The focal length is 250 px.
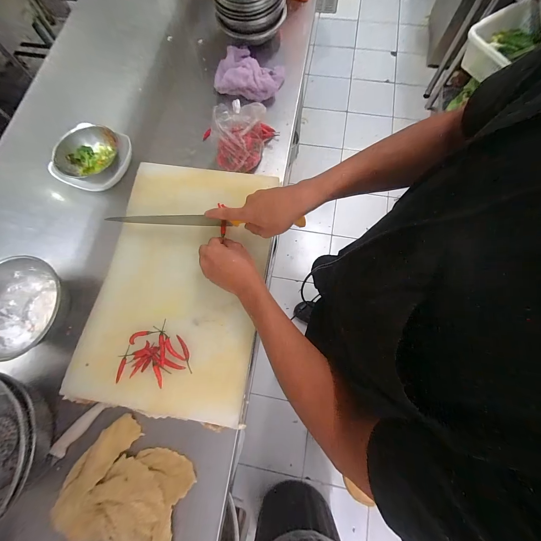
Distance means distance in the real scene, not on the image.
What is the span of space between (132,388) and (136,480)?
13.6cm

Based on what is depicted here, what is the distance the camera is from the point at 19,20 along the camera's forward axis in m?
1.402

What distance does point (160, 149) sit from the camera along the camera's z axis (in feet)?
1.937

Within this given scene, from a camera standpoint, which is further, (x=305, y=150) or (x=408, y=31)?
(x=408, y=31)

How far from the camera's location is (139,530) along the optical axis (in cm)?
35.4

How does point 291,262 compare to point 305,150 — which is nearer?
point 291,262

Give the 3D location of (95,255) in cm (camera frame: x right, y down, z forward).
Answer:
(-36.7, -3.2, 52.0)

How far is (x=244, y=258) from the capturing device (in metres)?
0.394

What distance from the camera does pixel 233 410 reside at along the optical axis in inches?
15.37

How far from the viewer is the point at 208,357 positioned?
41.9 cm

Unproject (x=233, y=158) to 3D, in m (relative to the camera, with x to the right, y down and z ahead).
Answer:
(-0.080, -0.241, 0.531)

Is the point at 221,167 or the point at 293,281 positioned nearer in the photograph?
the point at 221,167

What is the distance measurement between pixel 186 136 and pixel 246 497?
1372 mm

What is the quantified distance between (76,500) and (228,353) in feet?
0.927

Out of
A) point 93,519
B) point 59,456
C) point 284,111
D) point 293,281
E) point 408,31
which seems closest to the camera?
point 93,519

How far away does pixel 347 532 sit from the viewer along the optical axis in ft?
3.583

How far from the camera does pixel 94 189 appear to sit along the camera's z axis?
20.88 inches

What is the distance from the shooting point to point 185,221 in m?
0.470

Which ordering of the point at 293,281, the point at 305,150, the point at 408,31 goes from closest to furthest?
the point at 293,281 → the point at 305,150 → the point at 408,31

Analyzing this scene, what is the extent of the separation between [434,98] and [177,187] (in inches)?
75.61

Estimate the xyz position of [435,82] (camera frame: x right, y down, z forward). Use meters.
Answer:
(1.067, -1.216, 1.597)

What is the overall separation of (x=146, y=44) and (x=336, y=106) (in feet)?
4.554
